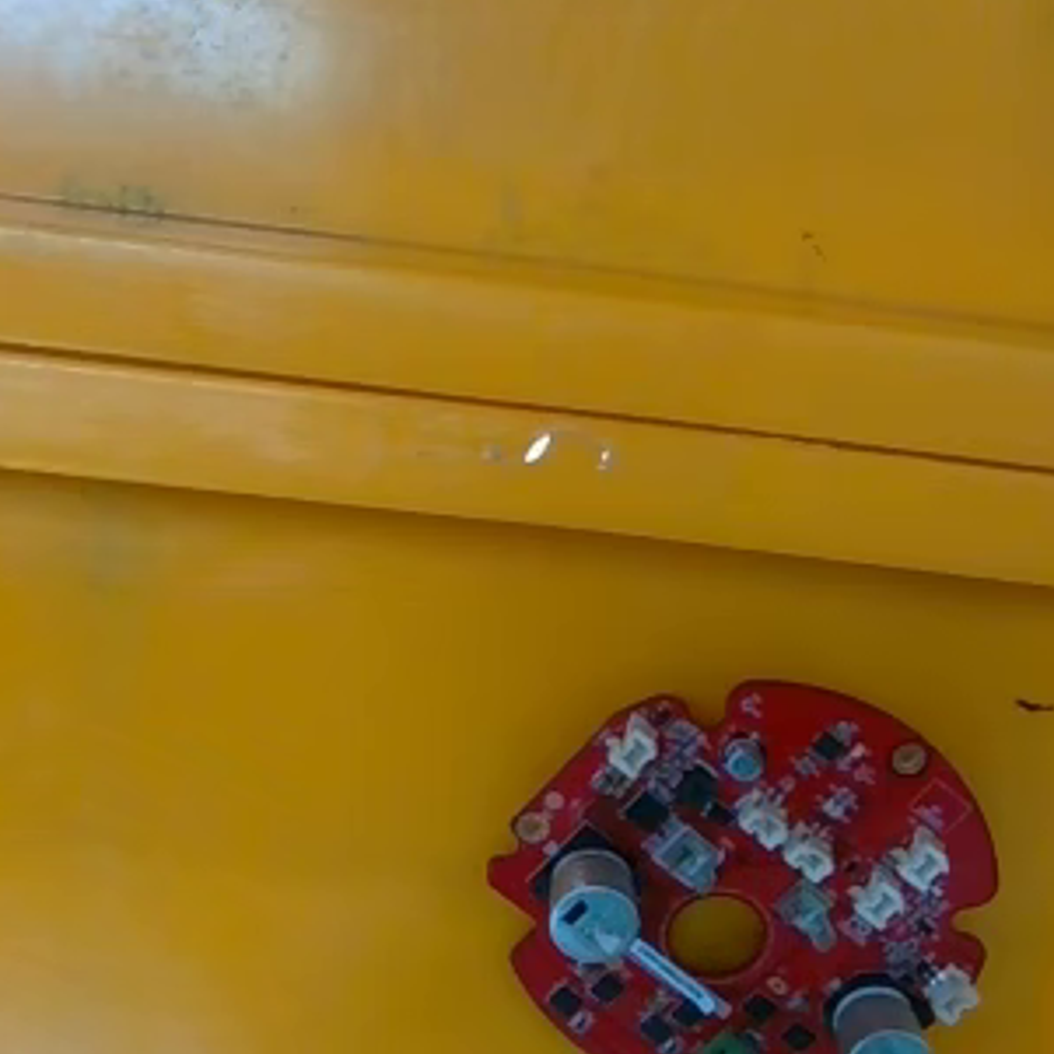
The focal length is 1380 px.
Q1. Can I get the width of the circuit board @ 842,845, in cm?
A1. Probably around 9.1 cm.

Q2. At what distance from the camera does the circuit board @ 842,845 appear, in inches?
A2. Depth: 10.0 in.

